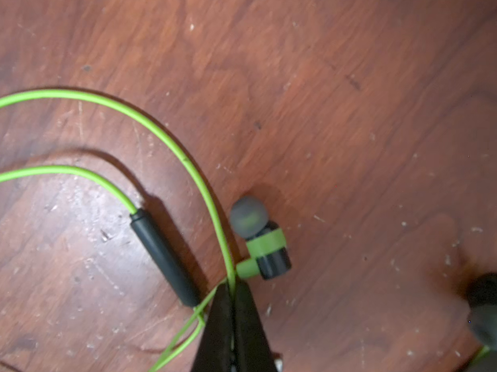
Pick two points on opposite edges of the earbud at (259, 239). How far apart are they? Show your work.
Real size ≈ 2.6 cm
Opposite edges: (252, 197), (266, 279)
Size in pixels = √((266 − 252)² + (279 − 197)²) = 83 px
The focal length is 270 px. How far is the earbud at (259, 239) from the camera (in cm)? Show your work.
Distance = focal length × real size ÷ size in pixels = 270 × 2.6 ÷ 83 = 8.5 cm
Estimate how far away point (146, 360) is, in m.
0.099
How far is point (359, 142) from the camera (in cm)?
8.5
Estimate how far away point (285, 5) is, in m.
0.078
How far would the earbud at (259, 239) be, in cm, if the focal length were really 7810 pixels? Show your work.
Distance = focal length × real size ÷ size in pixels = 7810 × 2.6 ÷ 83 = 244.7 cm
